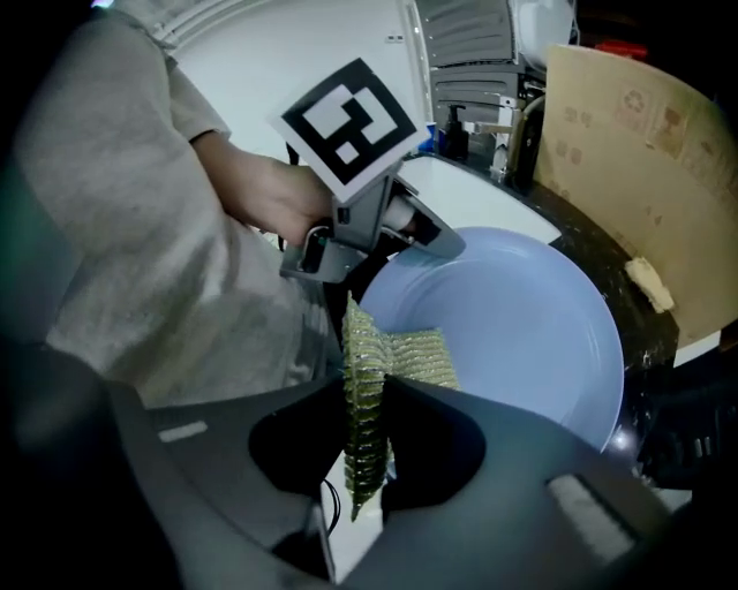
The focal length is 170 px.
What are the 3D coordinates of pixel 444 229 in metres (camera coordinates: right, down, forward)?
(0.058, -0.050, 0.137)

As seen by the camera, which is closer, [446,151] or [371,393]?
[371,393]

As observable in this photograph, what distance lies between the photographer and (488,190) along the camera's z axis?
0.32m

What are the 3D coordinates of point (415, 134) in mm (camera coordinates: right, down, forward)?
(21, -81, 72)

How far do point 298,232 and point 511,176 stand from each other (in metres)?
0.46

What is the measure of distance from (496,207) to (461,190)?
0.391ft

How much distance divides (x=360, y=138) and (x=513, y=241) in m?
0.18

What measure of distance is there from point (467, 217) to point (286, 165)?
44.8 cm

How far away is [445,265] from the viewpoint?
17.2 centimetres

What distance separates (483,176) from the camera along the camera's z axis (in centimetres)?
32.1

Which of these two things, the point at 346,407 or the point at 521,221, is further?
the point at 521,221

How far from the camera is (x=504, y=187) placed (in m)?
0.28

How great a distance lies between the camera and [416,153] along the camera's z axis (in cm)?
44.3

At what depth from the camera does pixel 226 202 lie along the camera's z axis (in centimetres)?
10.8

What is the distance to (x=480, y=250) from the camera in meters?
0.17

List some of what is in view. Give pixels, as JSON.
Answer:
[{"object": "scrubber", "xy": [401, 357]}]

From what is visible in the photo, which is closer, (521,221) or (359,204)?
(359,204)

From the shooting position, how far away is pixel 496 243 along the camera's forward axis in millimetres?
160
